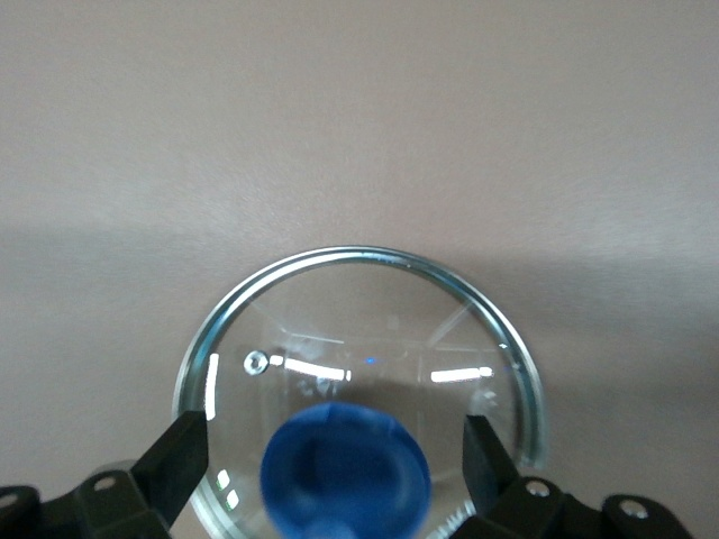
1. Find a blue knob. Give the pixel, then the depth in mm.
(345,472), 162 mm
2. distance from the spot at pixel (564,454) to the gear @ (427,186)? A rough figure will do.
not visible
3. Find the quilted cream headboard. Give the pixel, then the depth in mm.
quilted cream headboard not found
